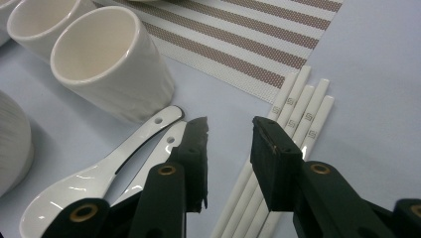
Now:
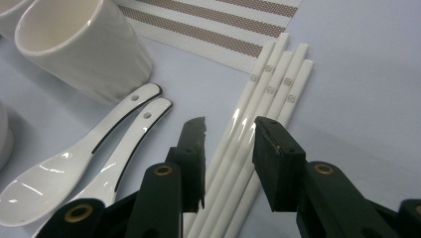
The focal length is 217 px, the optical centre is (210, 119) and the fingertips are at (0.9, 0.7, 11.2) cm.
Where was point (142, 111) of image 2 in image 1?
[165, 135]
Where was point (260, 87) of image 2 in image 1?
[282, 120]
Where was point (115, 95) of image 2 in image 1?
[138, 117]
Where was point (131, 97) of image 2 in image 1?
[154, 120]
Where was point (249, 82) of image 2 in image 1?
[271, 114]
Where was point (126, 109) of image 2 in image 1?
[150, 132]
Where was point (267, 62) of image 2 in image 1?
[289, 95]
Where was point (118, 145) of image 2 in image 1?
[142, 167]
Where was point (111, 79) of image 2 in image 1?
[136, 101]
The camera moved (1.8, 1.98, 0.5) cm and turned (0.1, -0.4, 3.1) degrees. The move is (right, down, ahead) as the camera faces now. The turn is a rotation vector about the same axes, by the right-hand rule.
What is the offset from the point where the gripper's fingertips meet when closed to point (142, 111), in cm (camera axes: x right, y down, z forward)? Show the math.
In image 1: (165, 135)
Lens distortion: small
Corrected for the turn = (165, 135) rotated by (-0.1, 0.4, -3.1) degrees = (168, 138)
Parallax in y = 138 - 111 = 27 px
Pixels from centre = 138 - 119 = 19 px
Depth = (focal length * move down - pixels from centre * move ahead) / parallax = (217 * 1.98 - 19 * 0.5) / 27 = (429.66 - 9.5) / 27 = 420.16 / 27 = 15.6 cm
Right of the camera = (x - centre x) * depth / focal length = (142 - 210) * 15.6 / 217 = -4.9 cm
Down from the camera = (y - centre y) * depth / focal length = (111 - 119) * 15.6 / 217 = -0.6 cm
From the fingertips = (right, down, depth) - fingertips = (-4.9, -0.6, 15.6) - (0.9, 0.7, 11.2) = (-5.8, -1.3, 4.4) cm
Is that point where the fingertips would close? no
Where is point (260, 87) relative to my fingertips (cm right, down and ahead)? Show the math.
In image 1: (282, 120)
Lens distortion: small
Corrected for the turn = (282, 120) rotated by (-0.1, 0.4, -3.1) degrees = (284, 116)
Parallax in y = 116 - 87 = 29 px
Pixels from centre = 116 - 119 = -3 px
Depth = (focal length * move down - pixels from centre * move ahead) / parallax = (217 * 1.98 - (-3) * 0.5) / 29 = (429.66 - (-1.5)) / 29 = 431.16 / 29 = 14.9 cm
Right of the camera = (x - centre x) * depth / focal length = (260 - 210) * 14.9 / 217 = 3.4 cm
Down from the camera = (y - centre y) * depth / focal length = (87 - 119) * 14.9 / 217 = -2.2 cm
From the fingertips = (right, down, depth) - fingertips = (3.4, -2.2, 14.9) - (0.9, 0.7, 11.2) = (2.5, -2.9, 3.7) cm
Is that point where the fingertips would close? no
